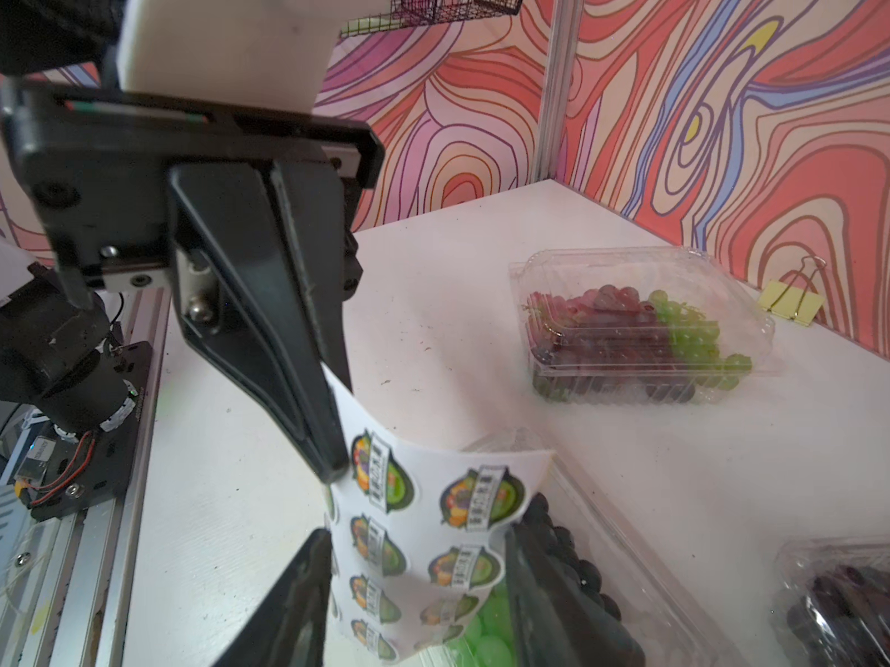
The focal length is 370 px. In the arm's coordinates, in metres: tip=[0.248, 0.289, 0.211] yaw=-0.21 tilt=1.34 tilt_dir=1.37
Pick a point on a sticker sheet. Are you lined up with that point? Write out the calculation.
Sticker sheet: pixel (422, 508)
Where the gripper would land, going straight down: (423, 545)
Offset right in the image ≈ 0.000 m
Offset up in the image ≈ 0.001 m
Image right, in the arm's axes = (cos(yaw), sin(yaw)) = (cos(-0.21), sin(-0.21)) = (0.978, -0.208)
Image up, in the arm's axes = (-sin(yaw), cos(yaw)) = (0.208, 0.978)
Move = offset right × image right + offset up × image up = 0.000 × (0.978, -0.208) + 0.001 × (0.208, 0.978) = (0.000, 0.001) m
Target = tip + move = (0.248, 0.289) + (0.000, 0.001) = (0.248, 0.290) m
Length of the move = √(0.000² + 0.001²) = 0.001 m
Lined up (within 0.02 m)? 0.001 < 0.02, so yes
